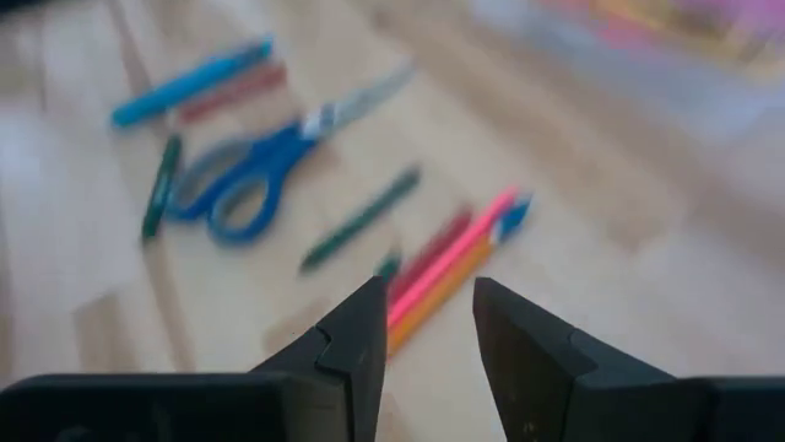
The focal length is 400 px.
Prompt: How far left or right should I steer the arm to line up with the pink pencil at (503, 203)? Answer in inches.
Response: 1.9 inches to the right

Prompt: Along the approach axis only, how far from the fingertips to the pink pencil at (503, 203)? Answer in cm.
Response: ~11.3 centimetres

